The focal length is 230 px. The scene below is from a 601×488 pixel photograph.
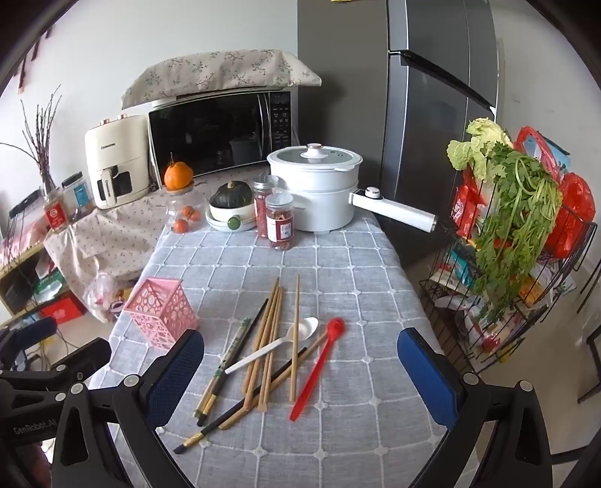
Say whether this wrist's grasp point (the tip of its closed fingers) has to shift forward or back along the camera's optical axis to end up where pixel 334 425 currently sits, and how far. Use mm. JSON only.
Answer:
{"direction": "forward", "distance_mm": 106}

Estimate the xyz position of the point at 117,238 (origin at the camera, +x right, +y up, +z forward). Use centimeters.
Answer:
(-62.7, 8.8, 60.0)

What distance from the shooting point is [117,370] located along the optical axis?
26.7 centimetres

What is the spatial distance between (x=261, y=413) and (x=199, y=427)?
8.9 centimetres

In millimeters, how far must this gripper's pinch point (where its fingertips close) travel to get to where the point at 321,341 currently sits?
228

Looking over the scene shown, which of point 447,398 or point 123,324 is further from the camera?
point 123,324

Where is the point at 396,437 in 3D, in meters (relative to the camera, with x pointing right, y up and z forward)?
(0.116, -0.214, 0.210)

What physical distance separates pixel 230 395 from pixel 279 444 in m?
0.10

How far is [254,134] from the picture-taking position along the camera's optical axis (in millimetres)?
637

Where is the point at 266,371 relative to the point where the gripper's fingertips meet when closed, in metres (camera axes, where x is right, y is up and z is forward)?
(-0.051, -0.110, 0.163)

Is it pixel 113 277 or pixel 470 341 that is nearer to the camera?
pixel 470 341

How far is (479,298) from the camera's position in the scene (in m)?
0.37

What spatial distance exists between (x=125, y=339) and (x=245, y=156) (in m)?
0.62

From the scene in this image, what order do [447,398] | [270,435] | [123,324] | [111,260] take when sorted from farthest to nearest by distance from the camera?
[111,260]
[123,324]
[270,435]
[447,398]

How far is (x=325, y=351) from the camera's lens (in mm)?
323

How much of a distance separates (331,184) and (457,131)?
634 millimetres

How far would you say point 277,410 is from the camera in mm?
255

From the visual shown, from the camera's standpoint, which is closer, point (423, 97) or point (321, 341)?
point (321, 341)

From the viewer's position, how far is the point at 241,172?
28.49 inches

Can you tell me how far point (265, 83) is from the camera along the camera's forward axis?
0.52 m

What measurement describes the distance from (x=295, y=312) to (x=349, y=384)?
0.473 feet

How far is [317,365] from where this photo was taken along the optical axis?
304mm

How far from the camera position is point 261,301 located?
0.41 m

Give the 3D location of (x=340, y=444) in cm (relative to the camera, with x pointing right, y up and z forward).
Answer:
(4.6, -21.5, 21.2)

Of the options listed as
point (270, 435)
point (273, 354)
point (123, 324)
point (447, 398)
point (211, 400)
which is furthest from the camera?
point (123, 324)

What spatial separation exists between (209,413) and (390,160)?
2.361ft

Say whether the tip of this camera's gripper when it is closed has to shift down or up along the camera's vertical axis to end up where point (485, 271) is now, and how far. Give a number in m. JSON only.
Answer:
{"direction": "up", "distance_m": 0.025}
